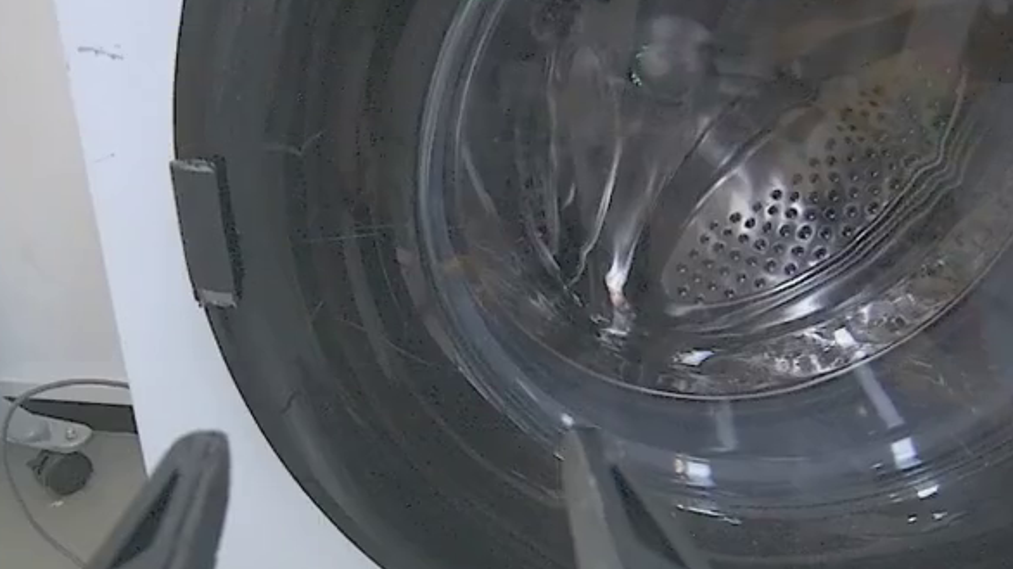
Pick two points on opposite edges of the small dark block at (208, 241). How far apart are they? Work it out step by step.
Physical size ≈ 6.2 cm
Endpoints: (194, 157), (220, 308)
Size in pixels = √((220 − 194)² + (308 − 157)²) = 153 px
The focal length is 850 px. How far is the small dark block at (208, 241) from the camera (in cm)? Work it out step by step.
Distance from the camera = focal length × physical size ÷ size in pixels = 850 × 6.2 ÷ 153 = 34.4 cm
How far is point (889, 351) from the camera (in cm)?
39.8
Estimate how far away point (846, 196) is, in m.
0.38
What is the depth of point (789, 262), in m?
0.40
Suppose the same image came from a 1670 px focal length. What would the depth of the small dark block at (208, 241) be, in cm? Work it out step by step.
Distance from the camera = focal length × physical size ÷ size in pixels = 1670 × 6.2 ÷ 153 = 67.7 cm
